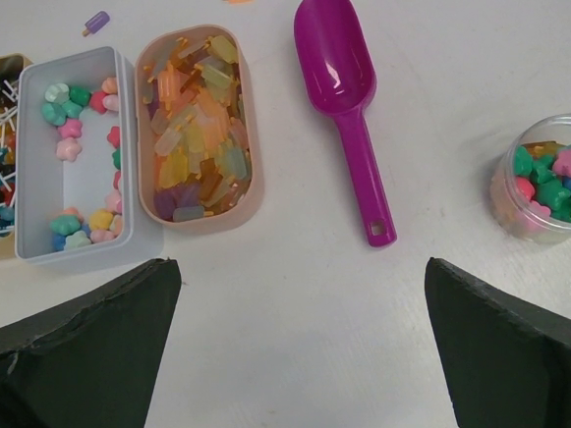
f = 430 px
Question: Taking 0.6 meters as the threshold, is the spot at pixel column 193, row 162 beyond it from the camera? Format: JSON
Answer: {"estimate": false}

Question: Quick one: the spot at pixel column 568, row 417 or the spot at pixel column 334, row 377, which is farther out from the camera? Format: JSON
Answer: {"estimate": "spot at pixel column 334, row 377"}

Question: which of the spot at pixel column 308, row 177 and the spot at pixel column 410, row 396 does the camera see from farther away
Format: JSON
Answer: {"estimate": "spot at pixel column 308, row 177"}

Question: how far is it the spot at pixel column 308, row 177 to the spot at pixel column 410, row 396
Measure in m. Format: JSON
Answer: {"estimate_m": 0.198}

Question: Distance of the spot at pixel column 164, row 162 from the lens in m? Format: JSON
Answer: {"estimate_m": 0.394}

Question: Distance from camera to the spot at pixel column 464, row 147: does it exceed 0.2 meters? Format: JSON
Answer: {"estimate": true}

